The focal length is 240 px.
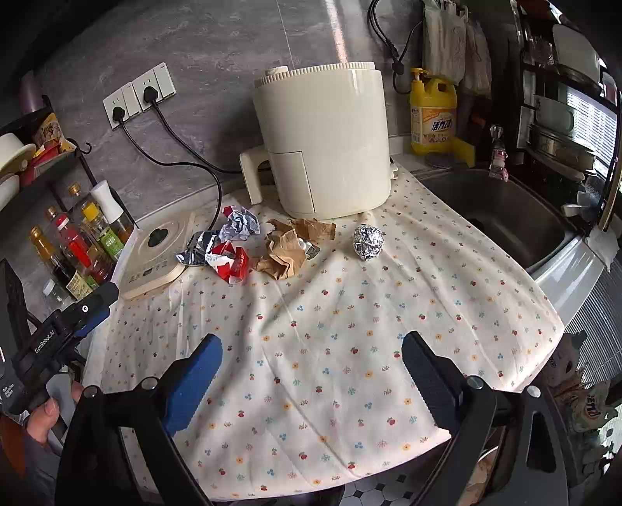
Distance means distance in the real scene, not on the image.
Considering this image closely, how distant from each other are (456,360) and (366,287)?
0.477ft

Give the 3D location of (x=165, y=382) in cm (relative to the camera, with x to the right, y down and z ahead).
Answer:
(-5.4, 4.3, 6.9)

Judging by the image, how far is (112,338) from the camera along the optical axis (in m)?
0.310

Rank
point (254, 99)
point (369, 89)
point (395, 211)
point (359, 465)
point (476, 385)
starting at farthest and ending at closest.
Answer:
1. point (395, 211)
2. point (254, 99)
3. point (369, 89)
4. point (359, 465)
5. point (476, 385)

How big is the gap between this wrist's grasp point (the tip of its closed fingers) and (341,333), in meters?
0.142

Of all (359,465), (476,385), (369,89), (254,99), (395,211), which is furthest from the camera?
(395,211)

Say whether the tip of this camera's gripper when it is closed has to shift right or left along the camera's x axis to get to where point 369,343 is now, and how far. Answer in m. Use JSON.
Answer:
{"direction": "right", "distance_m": 0.063}

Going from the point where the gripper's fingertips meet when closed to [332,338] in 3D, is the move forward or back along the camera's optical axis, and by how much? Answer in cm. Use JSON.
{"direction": "forward", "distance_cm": 13.1}

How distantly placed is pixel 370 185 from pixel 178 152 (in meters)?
0.434

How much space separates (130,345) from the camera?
29.7 centimetres

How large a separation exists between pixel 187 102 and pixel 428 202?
1.780 feet

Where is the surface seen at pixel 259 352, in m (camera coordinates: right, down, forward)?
(-0.058, 0.098, 0.258)

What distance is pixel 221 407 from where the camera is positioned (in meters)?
0.218

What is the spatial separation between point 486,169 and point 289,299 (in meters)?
0.605

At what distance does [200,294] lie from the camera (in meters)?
0.347

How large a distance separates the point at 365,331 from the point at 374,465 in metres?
0.148

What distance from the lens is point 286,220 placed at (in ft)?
1.378

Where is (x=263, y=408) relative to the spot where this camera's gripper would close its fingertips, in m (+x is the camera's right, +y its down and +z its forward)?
(-0.050, 0.111, 0.085)

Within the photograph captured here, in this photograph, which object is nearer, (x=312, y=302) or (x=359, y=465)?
(x=359, y=465)

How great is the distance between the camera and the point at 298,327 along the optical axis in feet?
0.914

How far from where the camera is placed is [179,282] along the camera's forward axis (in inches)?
14.41

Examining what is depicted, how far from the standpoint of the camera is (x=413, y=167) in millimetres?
506

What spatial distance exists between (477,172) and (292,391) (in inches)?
25.14

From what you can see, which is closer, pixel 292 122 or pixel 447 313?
pixel 447 313

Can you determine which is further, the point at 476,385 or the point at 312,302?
the point at 312,302

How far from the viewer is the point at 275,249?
31.2cm

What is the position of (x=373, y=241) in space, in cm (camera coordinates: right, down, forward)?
(8.3, -3.4, 31.2)
